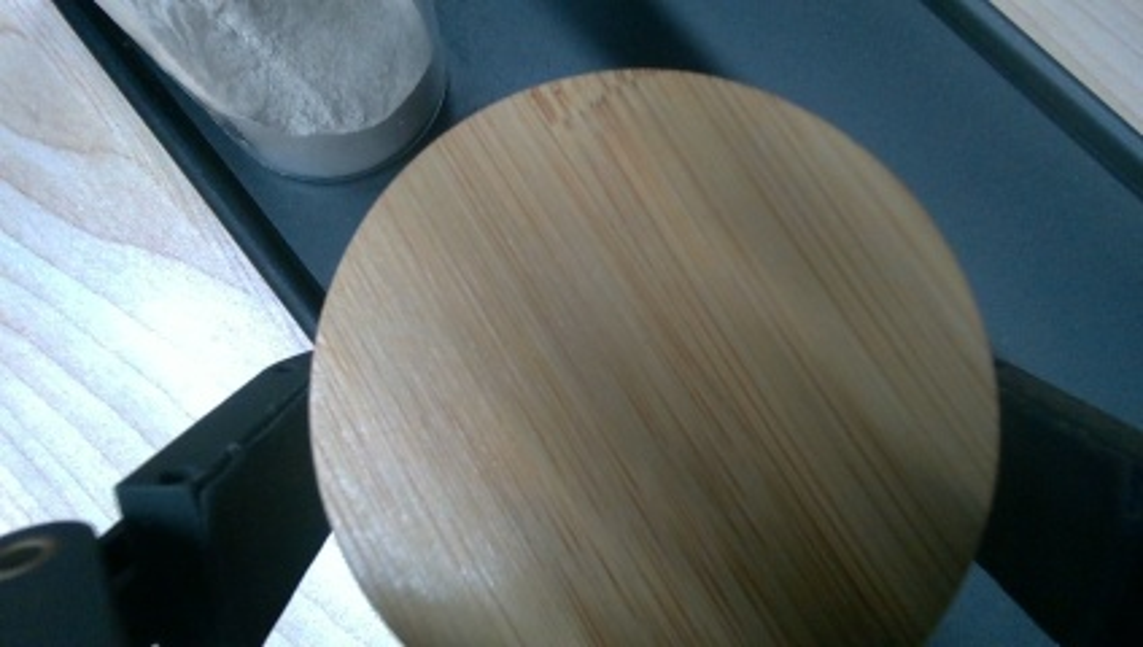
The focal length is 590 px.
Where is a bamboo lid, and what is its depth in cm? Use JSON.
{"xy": [653, 365], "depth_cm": 5.8}
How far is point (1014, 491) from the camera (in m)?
0.070
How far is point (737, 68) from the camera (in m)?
0.164
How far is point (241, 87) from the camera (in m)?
0.118
